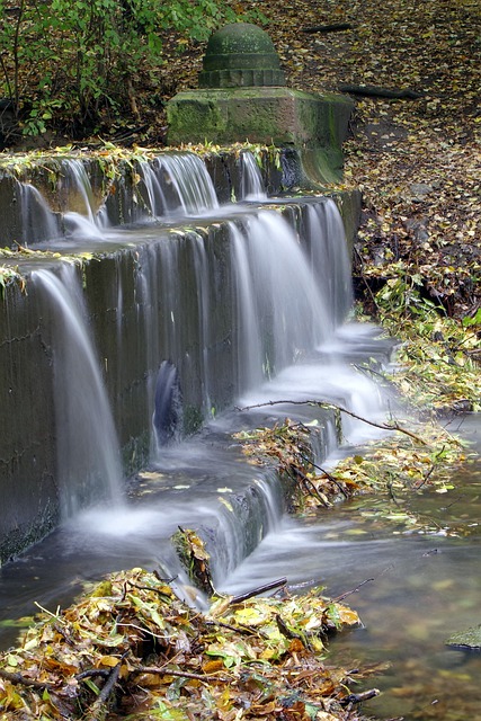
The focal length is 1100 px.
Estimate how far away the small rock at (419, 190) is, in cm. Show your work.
Opposite edges: (409, 190), (433, 188)
True size ≈ 27.1 cm
Size in pixels = sqrt((433 - 409)^2 + (190 - 188)^2) = 24 px
Distance = focal length * true size / size in pixels = 1100 * 27.1 / 24 = 1242.1 cm
